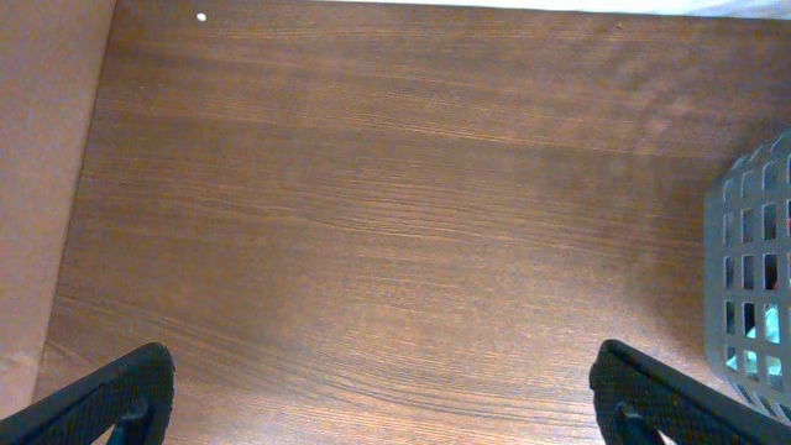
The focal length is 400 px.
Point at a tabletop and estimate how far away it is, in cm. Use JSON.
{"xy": [370, 223], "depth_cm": 41.3}
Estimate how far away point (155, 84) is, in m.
0.460
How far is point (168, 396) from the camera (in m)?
0.085
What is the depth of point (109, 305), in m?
0.428
